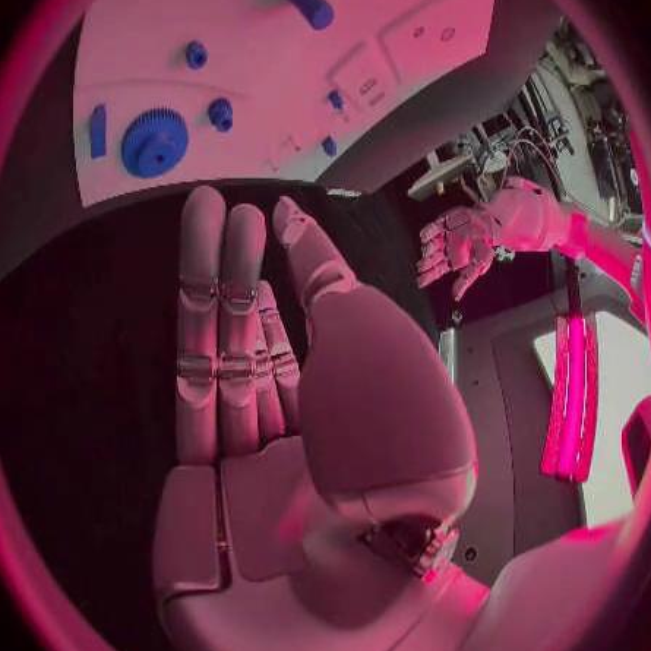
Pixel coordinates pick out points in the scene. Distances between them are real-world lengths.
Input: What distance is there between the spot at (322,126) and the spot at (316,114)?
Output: I get 3.0 centimetres.
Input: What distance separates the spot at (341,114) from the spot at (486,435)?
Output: Approximately 203.8 centimetres.
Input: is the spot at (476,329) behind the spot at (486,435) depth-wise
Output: yes
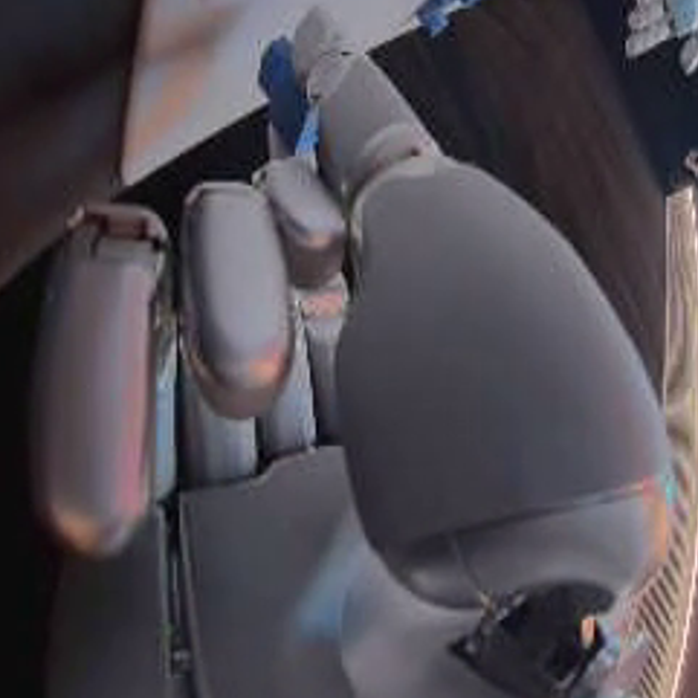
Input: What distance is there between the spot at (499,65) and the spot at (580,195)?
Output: I get 50.0 centimetres.
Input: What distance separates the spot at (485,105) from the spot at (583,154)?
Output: Approximately 64.8 centimetres.
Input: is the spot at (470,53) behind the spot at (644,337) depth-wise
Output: no
